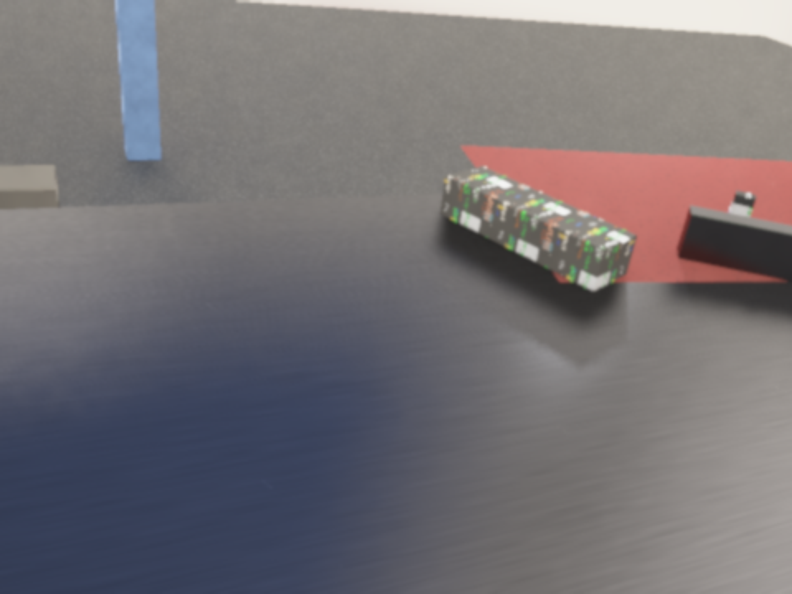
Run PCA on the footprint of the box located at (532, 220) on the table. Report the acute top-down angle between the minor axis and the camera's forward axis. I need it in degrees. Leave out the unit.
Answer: 46
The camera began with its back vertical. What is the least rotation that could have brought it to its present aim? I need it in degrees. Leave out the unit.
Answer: 30
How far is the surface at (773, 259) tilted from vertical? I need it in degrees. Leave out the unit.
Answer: 0
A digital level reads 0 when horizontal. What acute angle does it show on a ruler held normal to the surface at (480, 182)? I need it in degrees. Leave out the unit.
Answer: 88
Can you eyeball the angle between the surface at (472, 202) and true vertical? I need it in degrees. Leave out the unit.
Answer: 0
